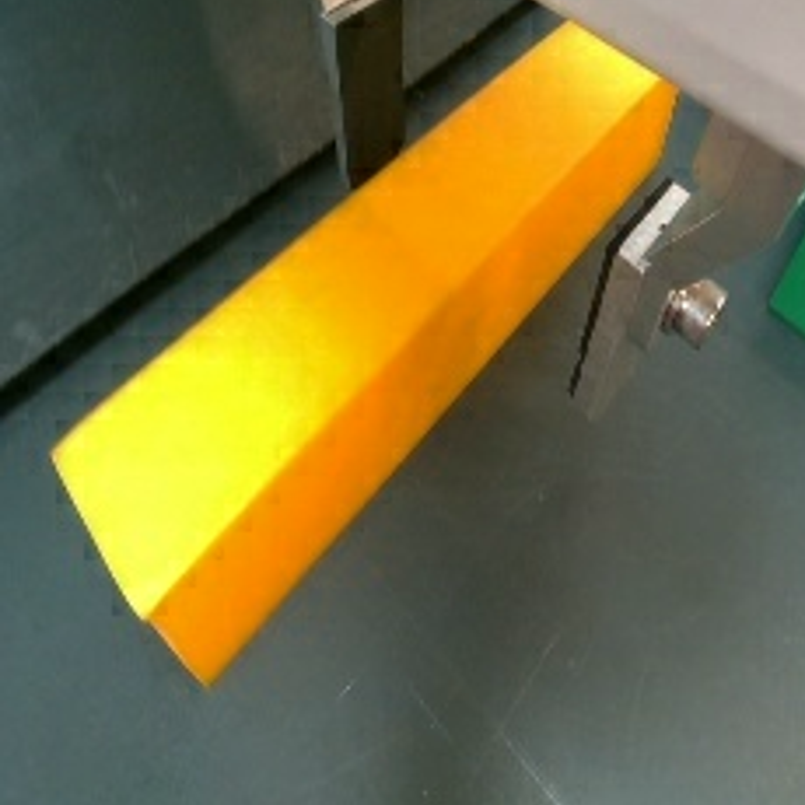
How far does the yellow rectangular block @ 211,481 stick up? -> 1.4 inches
